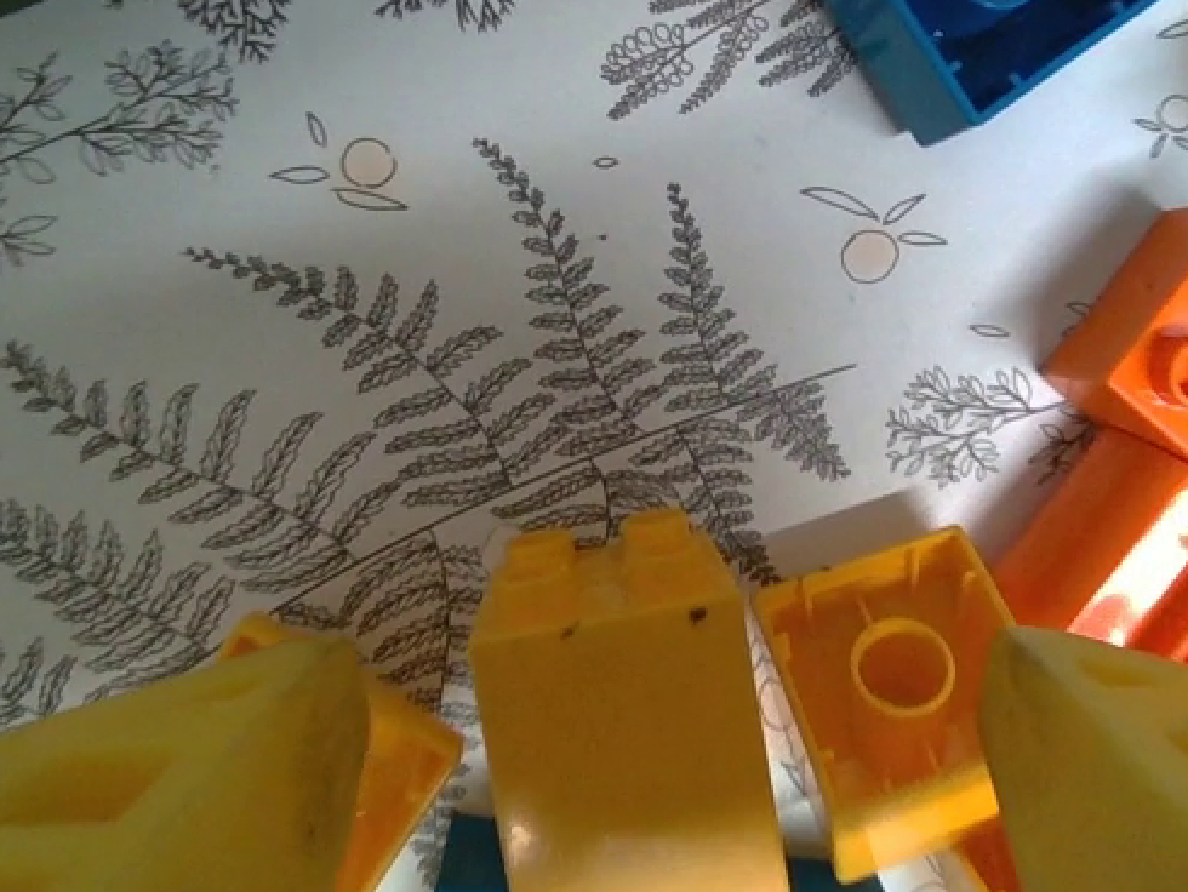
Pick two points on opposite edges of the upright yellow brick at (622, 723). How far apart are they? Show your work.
Physical size ≈ 3.1 cm
Endpoints: (486, 744), (756, 703)
Size in the image = √((756 − 486)² + (744 − 703)²) = 273 px
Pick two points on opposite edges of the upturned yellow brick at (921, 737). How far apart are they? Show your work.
Physical size ≈ 3.8 cm
Endpoints: (864, 555), (954, 842)
Size in the image = √((954 − 864)² + (842 − 555)²) = 301 px
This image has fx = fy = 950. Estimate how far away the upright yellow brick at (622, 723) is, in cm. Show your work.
Distance = focal length × physical size / size in the image = 950 × 3.1 / 273 = 10.8 cm
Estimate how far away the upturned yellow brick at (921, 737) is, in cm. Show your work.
Distance = focal length × physical size / size in the image = 950 × 3.8 / 301 = 12.0 cm
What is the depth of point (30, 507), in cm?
13.2
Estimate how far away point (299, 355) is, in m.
0.13
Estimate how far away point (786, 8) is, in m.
0.14
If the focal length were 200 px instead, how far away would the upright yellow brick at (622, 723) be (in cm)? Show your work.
Distance = focal length × physical size / size in the image = 200 × 3.1 / 273 = 2.3 cm
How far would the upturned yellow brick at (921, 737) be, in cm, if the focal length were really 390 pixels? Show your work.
Distance = focal length × physical size / size in the image = 390 × 3.8 / 301 = 4.9 cm
